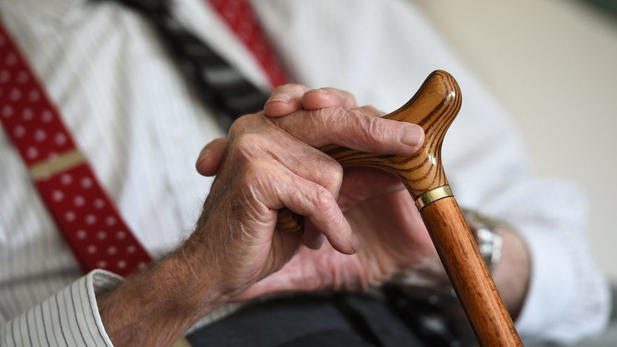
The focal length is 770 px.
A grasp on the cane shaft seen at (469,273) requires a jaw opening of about 2.2 cm.
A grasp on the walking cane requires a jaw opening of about 10.1 cm.
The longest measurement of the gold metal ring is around 2.3 cm.
